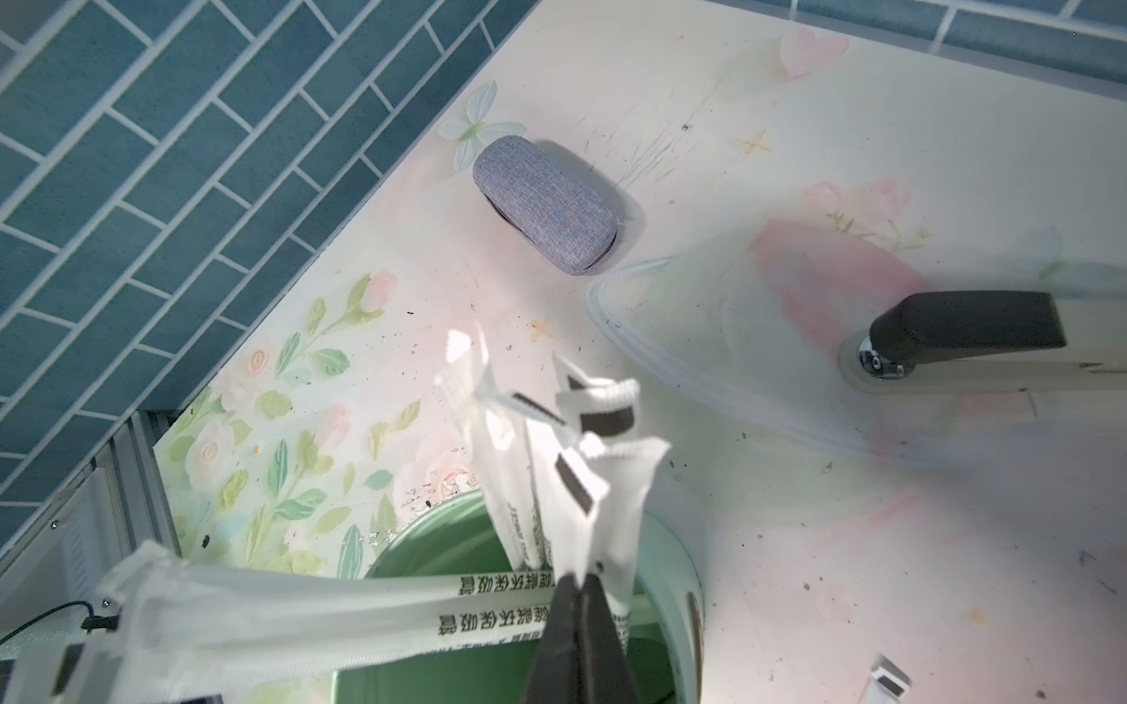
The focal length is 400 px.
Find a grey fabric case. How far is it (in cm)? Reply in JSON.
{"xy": [546, 201], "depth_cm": 31.9}
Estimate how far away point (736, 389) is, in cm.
26.3
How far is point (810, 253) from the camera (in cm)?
27.6
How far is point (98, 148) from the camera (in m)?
0.337
